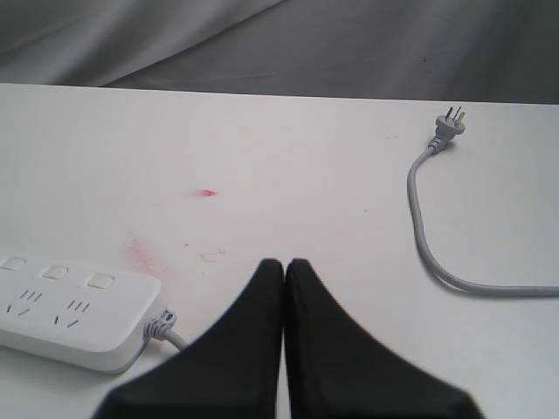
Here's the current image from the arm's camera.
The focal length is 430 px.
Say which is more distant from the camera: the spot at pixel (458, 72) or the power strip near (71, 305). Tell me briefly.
It would be the spot at pixel (458, 72).

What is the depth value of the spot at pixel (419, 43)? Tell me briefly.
About 114.7 cm.

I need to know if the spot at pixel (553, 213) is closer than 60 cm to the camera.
yep

